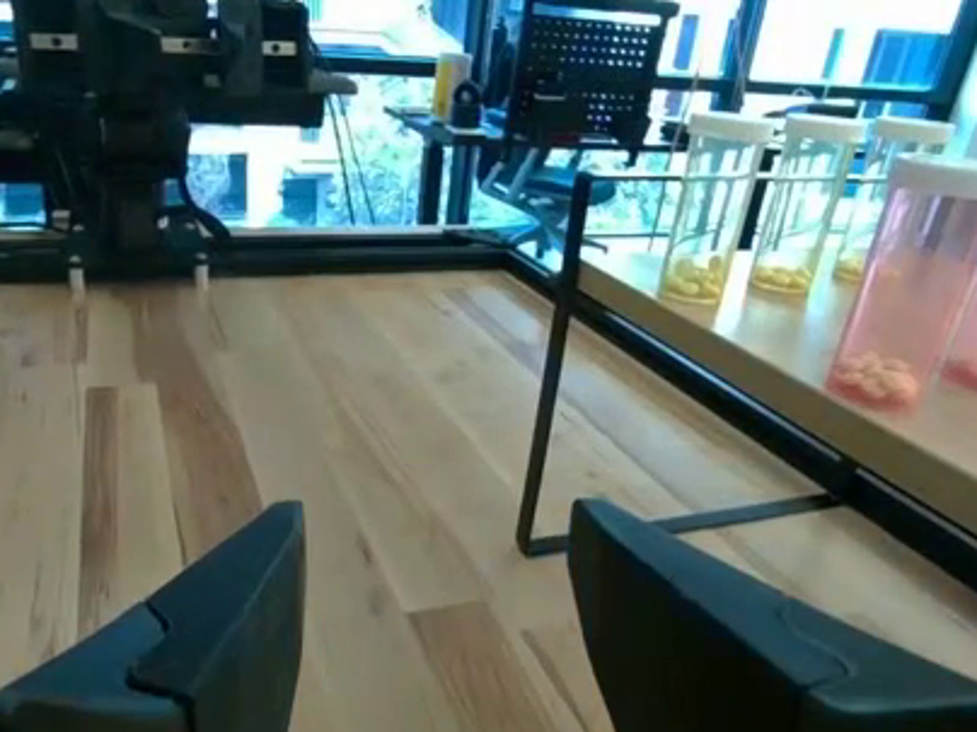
End to end, the pink bottle located at <949, 192> spans about 0.06 metres.
From the lens, the pink bottle located at <949, 192> is about 0.18 metres away.
